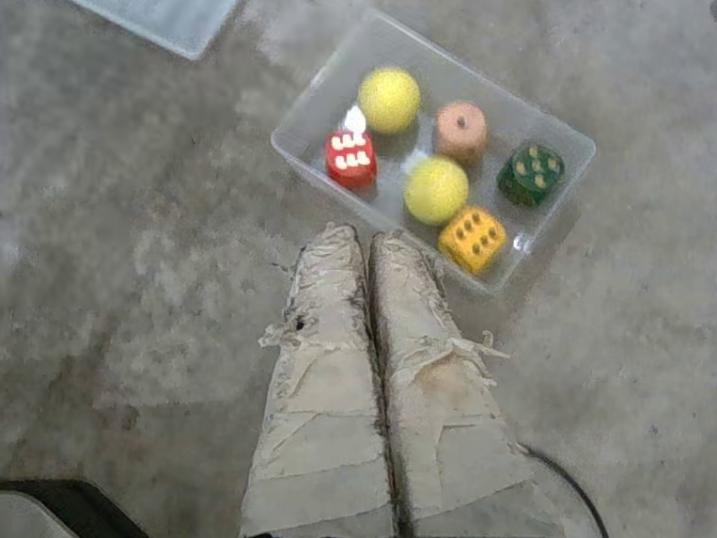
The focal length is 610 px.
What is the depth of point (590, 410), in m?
0.58
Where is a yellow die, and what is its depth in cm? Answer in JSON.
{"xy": [475, 235], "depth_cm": 56.7}
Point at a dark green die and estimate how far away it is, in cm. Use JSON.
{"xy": [529, 177], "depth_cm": 57.4}
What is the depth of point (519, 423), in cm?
58.2
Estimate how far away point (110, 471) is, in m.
0.61
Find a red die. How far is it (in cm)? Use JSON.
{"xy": [350, 146], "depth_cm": 59.5}
